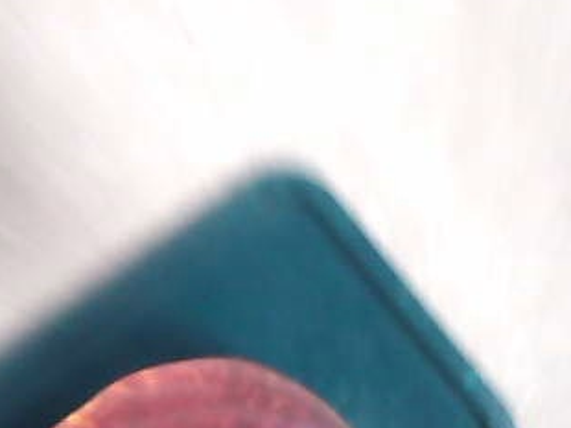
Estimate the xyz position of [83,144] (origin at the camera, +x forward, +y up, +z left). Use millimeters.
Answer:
(361, 30, 88)

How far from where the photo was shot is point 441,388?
35.9cm

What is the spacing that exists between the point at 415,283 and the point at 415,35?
126 millimetres

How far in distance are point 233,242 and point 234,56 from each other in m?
0.092

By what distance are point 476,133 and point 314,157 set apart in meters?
0.082

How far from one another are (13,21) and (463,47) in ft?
0.703

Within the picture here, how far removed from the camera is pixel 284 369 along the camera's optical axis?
0.346 m

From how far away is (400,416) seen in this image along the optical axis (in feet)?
1.148

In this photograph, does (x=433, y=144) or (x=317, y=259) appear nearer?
(x=317, y=259)

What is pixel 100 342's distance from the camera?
33.1 cm

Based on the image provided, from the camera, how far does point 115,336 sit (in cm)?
33.4

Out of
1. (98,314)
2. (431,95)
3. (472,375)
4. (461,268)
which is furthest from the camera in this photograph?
(431,95)

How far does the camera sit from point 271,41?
402 mm

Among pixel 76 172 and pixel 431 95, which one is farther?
pixel 431 95

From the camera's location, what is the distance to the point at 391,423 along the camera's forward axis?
1.142ft

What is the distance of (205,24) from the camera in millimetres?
396

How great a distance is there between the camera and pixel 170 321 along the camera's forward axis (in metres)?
0.342

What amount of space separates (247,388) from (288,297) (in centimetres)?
24.7

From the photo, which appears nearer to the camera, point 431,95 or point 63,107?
point 63,107

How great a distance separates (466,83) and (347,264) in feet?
0.378

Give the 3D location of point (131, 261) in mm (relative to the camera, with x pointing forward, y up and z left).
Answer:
(347, -20, 64)

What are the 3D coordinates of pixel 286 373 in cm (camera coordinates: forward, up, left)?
(34.6, -6.6, -0.1)

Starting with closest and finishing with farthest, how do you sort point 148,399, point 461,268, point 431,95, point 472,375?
point 148,399
point 472,375
point 461,268
point 431,95
